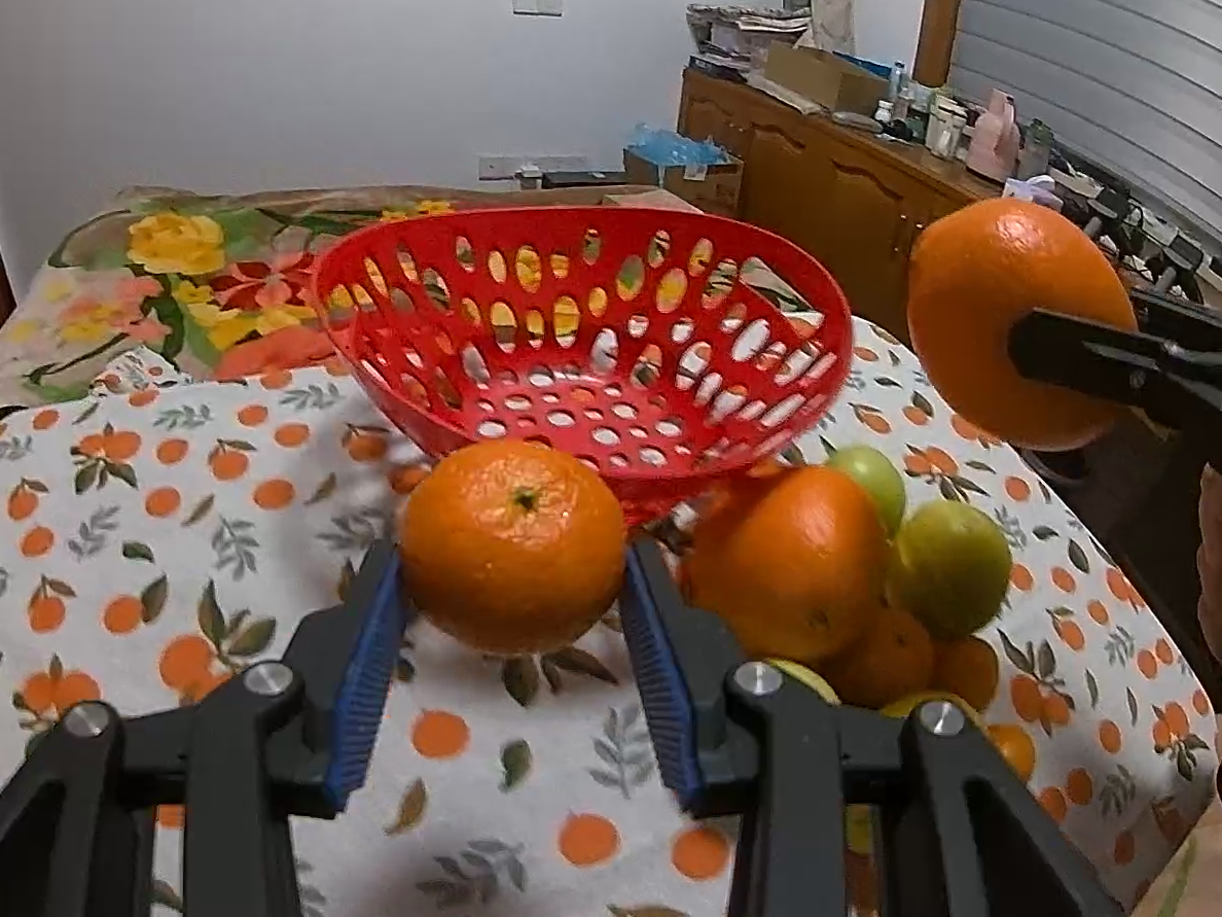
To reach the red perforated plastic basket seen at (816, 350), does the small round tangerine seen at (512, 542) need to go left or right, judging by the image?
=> Right
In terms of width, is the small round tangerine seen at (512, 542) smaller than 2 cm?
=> No
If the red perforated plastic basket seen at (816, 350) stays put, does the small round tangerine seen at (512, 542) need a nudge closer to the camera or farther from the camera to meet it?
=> Farther
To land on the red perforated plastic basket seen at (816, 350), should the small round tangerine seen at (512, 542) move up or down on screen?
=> Up
